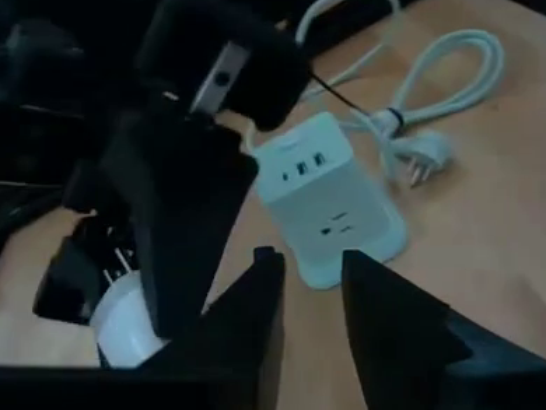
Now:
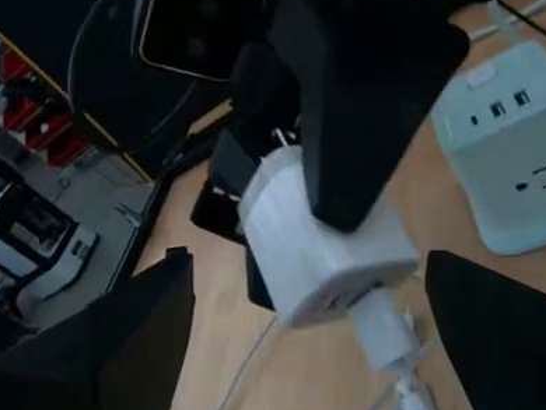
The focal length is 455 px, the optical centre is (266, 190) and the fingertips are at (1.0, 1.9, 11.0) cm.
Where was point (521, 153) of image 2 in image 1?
[323, 203]
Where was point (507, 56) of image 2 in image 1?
[309, 124]
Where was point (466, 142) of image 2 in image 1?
[281, 194]
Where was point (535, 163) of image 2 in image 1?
[334, 210]
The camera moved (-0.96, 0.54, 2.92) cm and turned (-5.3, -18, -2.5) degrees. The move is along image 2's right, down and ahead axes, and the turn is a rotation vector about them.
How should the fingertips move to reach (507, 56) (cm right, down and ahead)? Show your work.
In image 1: (309, 124)
Lens distortion: small, but the parallax is too slight for a reliable depth
Estimated depth ≈ 25.6 cm
Right of the camera ≈ 13.7 cm
Down from the camera ≈ -7.6 cm
Offset = (right, down, depth) − fingertips = (13.7, -7.6, 25.6) − (1.0, 1.9, 11.0) = (12.7, -9.5, 14.6) cm
If I closed now, would that point be between the fingertips? no
